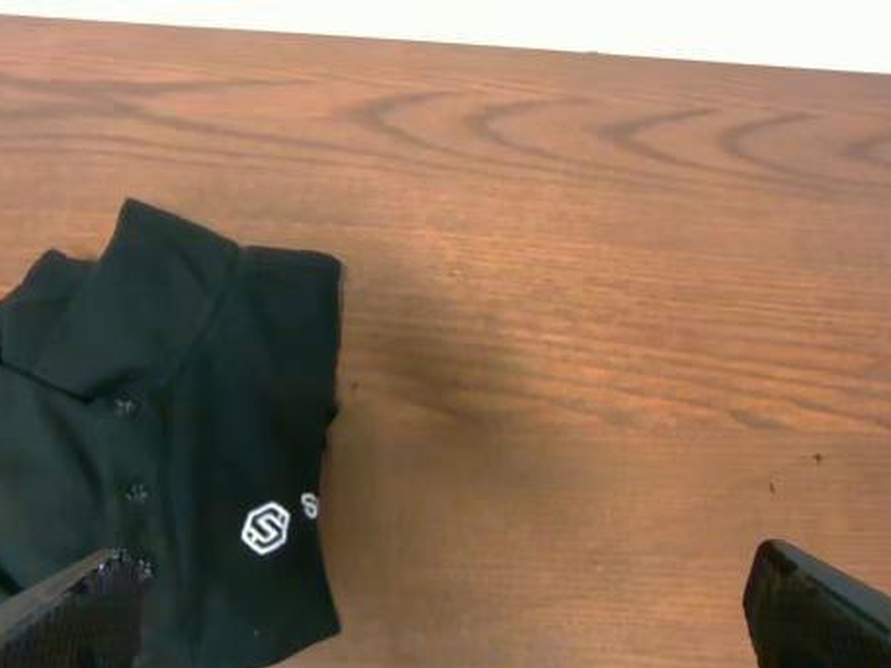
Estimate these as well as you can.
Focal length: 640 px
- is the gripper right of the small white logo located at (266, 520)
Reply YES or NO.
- YES
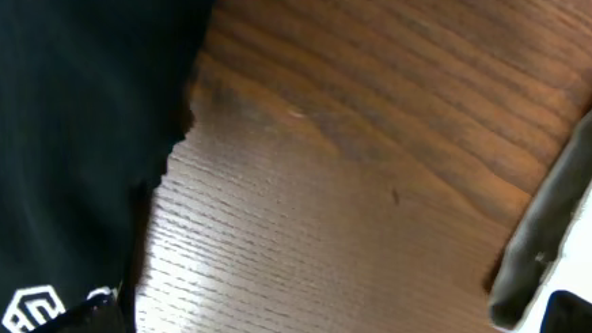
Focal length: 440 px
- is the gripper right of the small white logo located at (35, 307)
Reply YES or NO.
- YES
